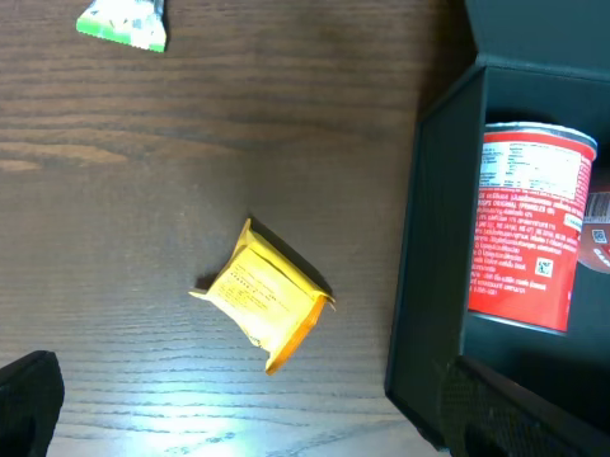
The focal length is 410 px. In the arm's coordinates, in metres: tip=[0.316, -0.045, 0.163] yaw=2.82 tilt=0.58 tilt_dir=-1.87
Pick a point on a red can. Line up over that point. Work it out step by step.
Red can: pixel (538, 154)
Where the gripper would land: (250, 317)
Error right in the image ≈ 0.144 m
Error up in the image ≈ 0.085 m
Image right, in the arm's axes = (cos(yaw), sin(yaw)) = (cos(2.82), sin(2.82)) = (-0.949, 0.316)
Image up, in the arm's axes = (-sin(yaw), cos(yaw)) = (-0.316, -0.949)
Move = error right · image right + error up · image up = 0.144 · (-0.949, 0.316) + 0.085 · (-0.316, -0.949) = (-0.164, -0.035) m
Target = tip + move = (0.316, -0.045) + (-0.164, -0.035) = (0.152, -0.080) m
Length of the move = √((-0.164)² + (-0.035)²) = 0.168 m
Lined up to begin with (within 0.02 m)? 0.168 ≥ 0.02, so no
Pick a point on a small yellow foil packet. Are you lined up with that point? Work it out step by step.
Small yellow foil packet: pixel (263, 292)
Where the gripper would land: (250, 317)
Error right in the image ≈ 0.008 m
Error up in the image ≈ 0.014 m
Image right, in the arm's axes = (cos(yaw), sin(yaw)) = (cos(2.82), sin(2.82)) = (-0.949, 0.316)
Image up, in the arm's axes = (-sin(yaw), cos(yaw)) = (-0.316, -0.949)
Move = error right · image right + error up · image up = 0.008 · (-0.949, 0.316) + 0.014 · (-0.316, -0.949) = (-0.012, -0.011) m
Target = tip + move = (0.316, -0.045) + (-0.012, -0.011) = (0.304, -0.056) m
Length of the move = √((-0.012)² + (-0.011)²) = 0.016 m
Lined up (within 0.02 m)? 0.016 < 0.02, so yes
